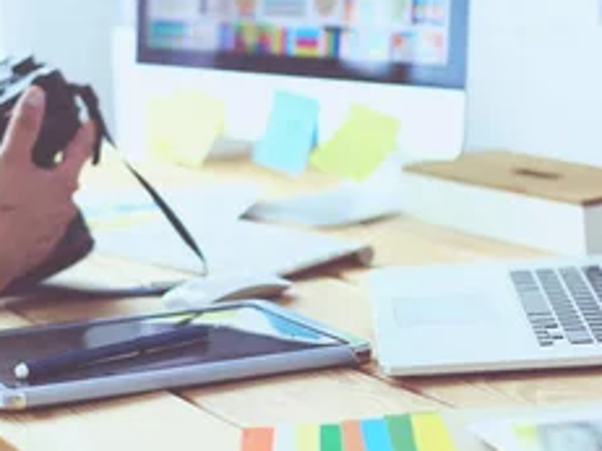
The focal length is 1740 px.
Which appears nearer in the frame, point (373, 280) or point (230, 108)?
point (373, 280)

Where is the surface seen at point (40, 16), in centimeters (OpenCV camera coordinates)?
(-40, -32, 261)

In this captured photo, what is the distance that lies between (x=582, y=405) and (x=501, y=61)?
41.4 inches

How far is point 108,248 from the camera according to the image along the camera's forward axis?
1.77m

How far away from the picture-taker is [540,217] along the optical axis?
1.67 metres

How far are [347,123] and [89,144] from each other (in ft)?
1.27

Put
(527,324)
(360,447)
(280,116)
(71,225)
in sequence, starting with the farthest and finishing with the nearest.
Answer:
(280,116), (71,225), (527,324), (360,447)

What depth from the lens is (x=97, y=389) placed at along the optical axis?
1261 mm

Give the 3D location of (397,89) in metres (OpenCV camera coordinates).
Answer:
(0.10, -0.14, 1.78)

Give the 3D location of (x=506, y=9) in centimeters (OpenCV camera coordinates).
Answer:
(26, -27, 216)

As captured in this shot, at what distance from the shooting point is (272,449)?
43.7 inches

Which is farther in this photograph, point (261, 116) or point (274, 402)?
point (261, 116)

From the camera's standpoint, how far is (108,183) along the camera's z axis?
211 cm

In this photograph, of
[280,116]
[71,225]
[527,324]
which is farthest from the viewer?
[280,116]

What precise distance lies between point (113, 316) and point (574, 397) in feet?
1.48

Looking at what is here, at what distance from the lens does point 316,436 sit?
3.68ft

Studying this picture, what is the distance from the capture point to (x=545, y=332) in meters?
1.34

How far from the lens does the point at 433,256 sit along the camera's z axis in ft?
5.56

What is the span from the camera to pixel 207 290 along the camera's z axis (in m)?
1.53

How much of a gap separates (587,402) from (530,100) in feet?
3.22

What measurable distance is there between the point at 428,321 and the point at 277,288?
0.68ft

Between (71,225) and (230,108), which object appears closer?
(71,225)

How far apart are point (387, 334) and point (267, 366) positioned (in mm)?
108
